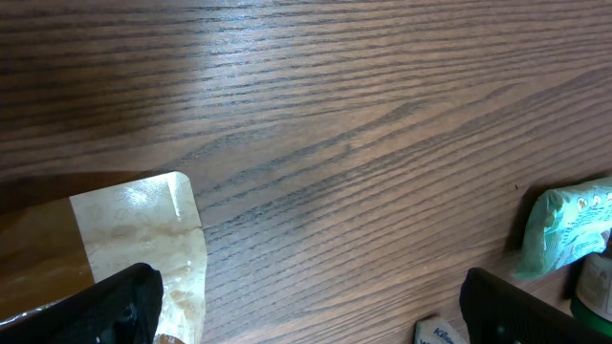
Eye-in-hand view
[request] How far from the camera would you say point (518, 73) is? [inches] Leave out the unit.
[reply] 7.7
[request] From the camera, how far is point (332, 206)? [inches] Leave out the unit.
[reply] 6.9
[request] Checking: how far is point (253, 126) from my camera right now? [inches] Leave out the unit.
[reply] 5.7
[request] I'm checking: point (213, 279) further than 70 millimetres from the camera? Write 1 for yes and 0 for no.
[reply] 1
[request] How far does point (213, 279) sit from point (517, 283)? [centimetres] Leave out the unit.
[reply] 27.6
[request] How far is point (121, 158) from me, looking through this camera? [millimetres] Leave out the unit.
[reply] 128
